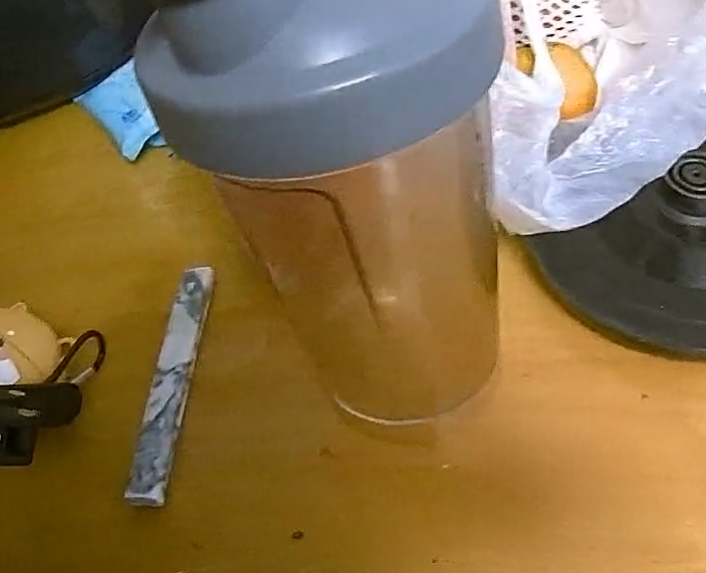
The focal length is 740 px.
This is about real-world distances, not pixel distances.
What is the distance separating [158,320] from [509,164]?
0.184 metres

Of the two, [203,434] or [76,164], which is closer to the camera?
[203,434]

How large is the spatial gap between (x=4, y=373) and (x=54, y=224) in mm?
143

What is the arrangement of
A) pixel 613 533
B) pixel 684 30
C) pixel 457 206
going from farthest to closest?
pixel 684 30
pixel 613 533
pixel 457 206

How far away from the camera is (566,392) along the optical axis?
285 millimetres

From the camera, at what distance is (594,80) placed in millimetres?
351

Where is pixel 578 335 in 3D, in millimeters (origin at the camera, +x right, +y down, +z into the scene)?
(92, 19, 300)

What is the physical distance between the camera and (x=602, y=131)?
253mm

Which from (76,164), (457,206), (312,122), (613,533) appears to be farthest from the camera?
(76,164)

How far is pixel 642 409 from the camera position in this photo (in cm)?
27.3

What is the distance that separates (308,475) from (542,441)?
92 mm

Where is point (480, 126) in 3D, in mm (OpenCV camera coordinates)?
(31, -41, 187)

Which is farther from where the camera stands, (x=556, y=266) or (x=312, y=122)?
(x=556, y=266)

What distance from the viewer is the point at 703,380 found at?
0.901ft

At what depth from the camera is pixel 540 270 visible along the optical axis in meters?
0.324

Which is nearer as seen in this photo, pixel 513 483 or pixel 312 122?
pixel 312 122

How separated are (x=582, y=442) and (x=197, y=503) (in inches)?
6.06

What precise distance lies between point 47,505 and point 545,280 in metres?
0.241

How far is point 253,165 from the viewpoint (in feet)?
0.548

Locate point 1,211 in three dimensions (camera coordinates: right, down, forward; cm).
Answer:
(-22.7, -5.6, 45.1)

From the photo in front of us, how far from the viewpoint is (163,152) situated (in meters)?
0.442

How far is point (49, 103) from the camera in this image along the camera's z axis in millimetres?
503

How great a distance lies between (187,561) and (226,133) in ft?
0.602
